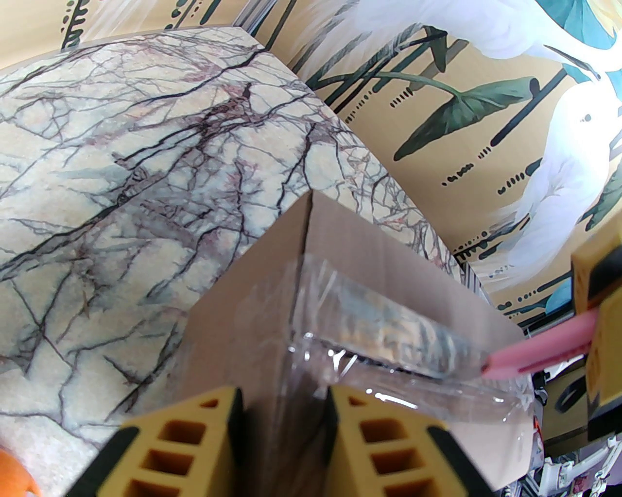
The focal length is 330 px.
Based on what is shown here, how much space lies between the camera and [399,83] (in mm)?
538

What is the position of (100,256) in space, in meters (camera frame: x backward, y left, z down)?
(-0.221, 0.140, 0.014)

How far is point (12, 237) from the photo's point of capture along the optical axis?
17.8cm

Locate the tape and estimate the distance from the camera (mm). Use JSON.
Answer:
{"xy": [388, 325], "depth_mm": 112}

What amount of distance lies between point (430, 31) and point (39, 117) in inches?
24.12

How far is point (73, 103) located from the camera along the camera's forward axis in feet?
0.849

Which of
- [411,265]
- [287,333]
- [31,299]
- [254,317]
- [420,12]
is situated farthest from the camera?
[420,12]

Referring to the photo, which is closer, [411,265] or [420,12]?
[411,265]

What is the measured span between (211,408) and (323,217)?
8.1 cm

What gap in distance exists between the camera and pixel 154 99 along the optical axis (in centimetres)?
32.8

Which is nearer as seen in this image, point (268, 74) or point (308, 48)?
point (268, 74)

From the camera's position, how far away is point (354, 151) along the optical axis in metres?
0.542

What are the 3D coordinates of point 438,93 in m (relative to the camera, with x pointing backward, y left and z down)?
(-0.510, -0.294, -0.272)

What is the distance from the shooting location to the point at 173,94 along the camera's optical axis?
0.349 meters

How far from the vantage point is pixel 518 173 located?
0.500 meters

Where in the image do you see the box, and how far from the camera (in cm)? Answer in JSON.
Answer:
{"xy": [388, 261], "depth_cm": 13.4}

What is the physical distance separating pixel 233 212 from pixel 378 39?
460 millimetres

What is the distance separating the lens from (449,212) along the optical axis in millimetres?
620

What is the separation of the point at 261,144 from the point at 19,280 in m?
0.316
